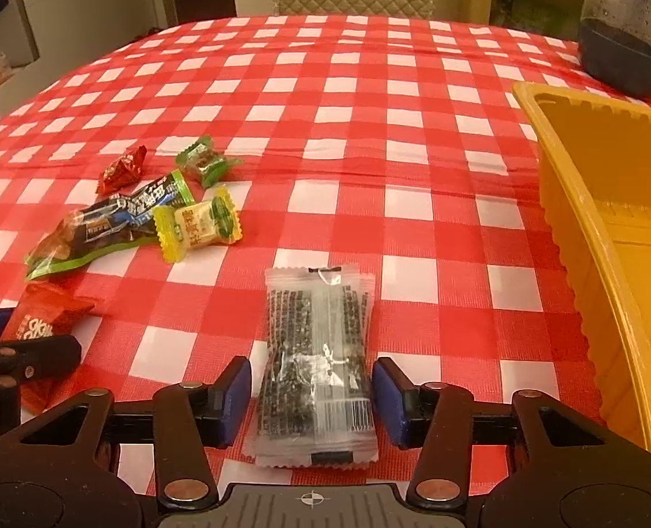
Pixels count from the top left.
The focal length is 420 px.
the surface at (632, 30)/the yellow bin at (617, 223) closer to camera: the yellow bin at (617, 223)
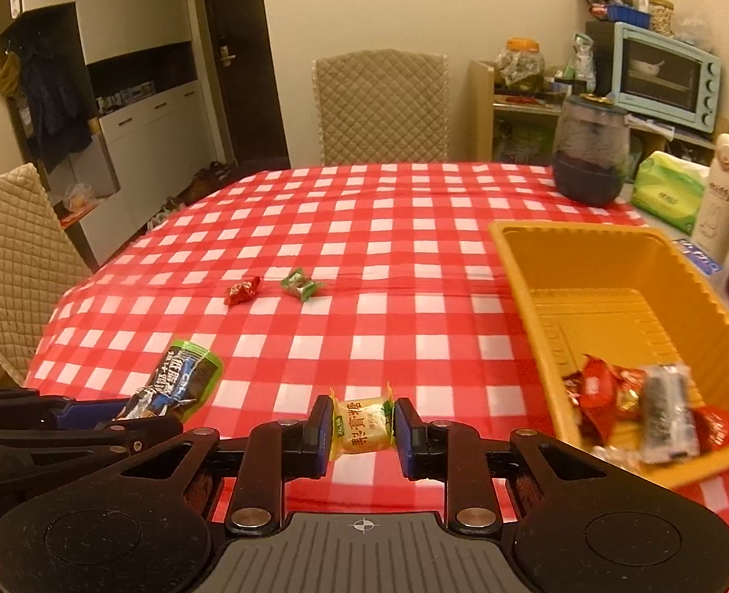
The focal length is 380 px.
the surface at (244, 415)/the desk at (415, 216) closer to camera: the surface at (244, 415)
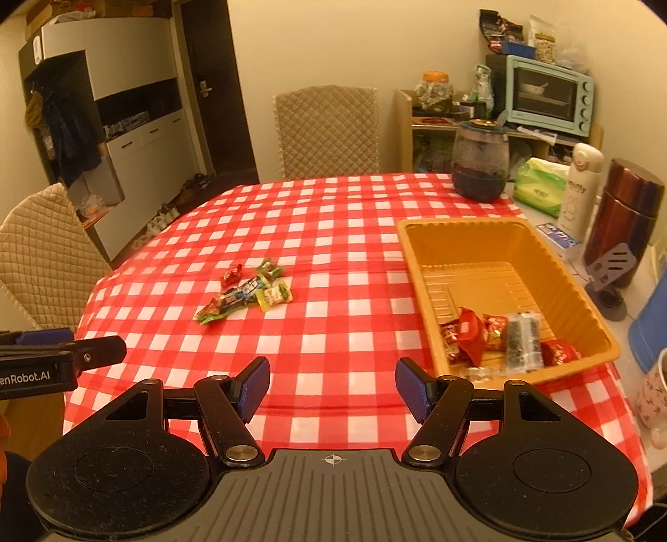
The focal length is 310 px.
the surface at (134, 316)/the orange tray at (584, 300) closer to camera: the orange tray at (584, 300)
